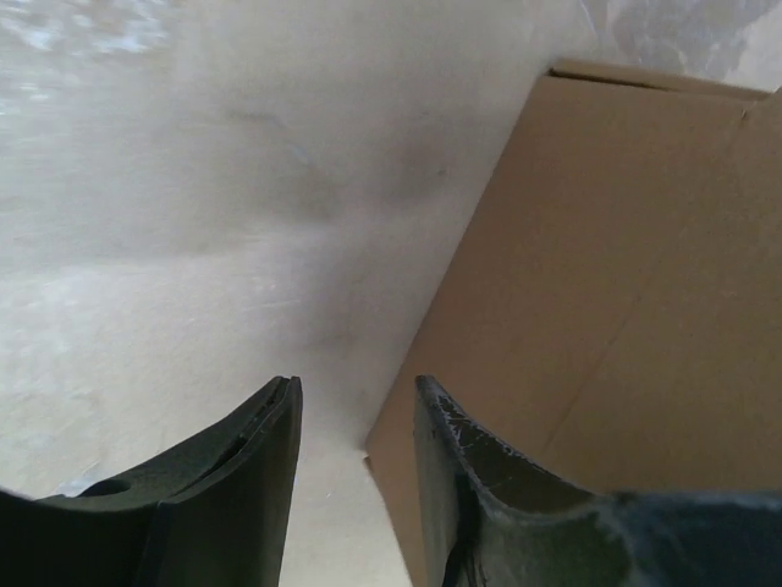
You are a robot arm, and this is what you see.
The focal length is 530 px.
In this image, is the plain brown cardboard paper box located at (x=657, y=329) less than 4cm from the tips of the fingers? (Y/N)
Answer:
N
